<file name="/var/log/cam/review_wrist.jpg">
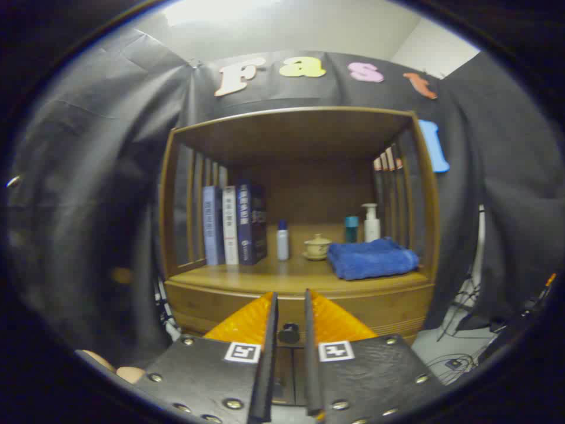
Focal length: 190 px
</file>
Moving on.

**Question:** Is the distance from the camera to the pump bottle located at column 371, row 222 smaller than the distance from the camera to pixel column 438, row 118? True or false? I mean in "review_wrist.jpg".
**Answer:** True.

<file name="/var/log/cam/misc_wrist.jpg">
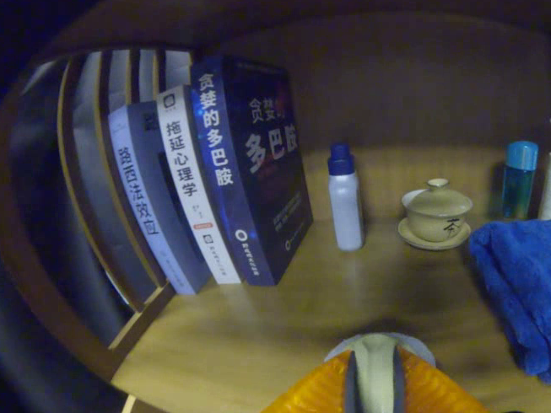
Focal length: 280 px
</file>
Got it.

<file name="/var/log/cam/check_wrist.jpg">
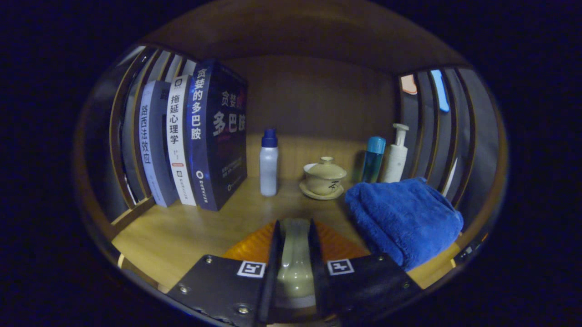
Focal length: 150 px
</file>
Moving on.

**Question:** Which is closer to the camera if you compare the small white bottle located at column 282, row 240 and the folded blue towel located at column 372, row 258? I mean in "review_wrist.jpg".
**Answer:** The folded blue towel.

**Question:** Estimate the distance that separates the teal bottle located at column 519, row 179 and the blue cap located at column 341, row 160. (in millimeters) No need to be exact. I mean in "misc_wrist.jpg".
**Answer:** About 206 millimeters.

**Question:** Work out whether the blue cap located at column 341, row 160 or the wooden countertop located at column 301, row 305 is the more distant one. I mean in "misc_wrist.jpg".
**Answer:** The blue cap.

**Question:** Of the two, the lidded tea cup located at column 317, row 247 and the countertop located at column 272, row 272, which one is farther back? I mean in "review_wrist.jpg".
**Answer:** The lidded tea cup.

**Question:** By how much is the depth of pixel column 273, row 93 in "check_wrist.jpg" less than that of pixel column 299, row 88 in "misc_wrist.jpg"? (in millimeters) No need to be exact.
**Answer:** 47 millimeters.

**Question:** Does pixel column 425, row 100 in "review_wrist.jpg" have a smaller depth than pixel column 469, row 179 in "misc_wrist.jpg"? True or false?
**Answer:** False.

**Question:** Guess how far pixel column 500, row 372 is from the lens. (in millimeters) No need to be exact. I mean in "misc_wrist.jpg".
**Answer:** About 105 millimeters.

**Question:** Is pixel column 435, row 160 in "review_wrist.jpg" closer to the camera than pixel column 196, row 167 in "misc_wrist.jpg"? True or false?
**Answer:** False.

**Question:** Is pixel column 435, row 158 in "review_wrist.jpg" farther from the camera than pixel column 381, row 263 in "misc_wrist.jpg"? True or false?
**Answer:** True.

